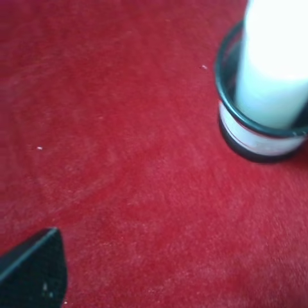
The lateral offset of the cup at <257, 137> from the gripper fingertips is 3.1 cm right.
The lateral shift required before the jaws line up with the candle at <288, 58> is 3.8 cm right.
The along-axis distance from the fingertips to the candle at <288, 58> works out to 9.9 cm.
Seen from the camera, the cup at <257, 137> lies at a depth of 26.7 cm.
